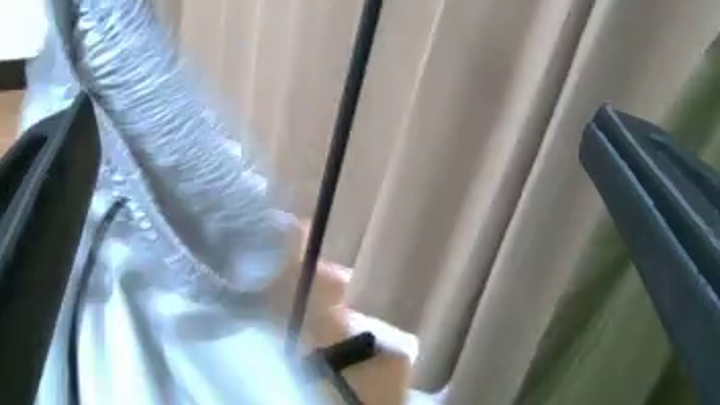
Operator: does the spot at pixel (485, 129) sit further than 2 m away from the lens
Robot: no
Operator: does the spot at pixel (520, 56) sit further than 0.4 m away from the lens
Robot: yes
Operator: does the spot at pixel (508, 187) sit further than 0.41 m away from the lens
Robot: yes
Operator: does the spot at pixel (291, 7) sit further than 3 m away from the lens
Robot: no
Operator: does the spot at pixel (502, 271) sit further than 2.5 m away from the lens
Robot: no
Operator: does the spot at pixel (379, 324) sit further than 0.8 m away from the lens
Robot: yes
